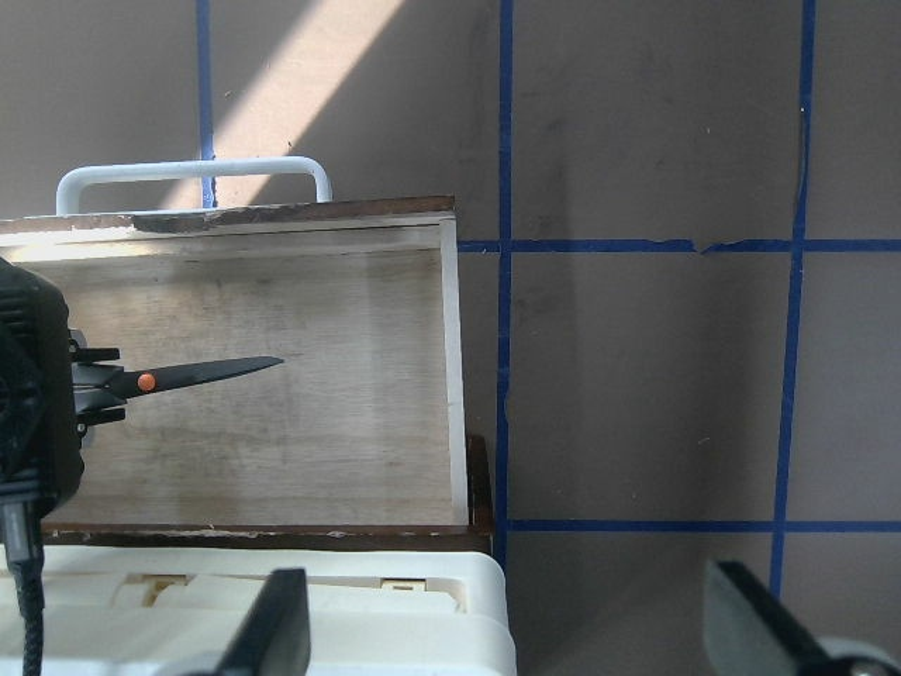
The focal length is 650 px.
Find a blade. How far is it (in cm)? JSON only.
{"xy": [133, 383], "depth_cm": 37.2}
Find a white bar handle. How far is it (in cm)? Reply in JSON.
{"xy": [82, 176], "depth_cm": 39.1}
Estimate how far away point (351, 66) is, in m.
0.520
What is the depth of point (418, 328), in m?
0.426
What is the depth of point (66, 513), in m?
0.434
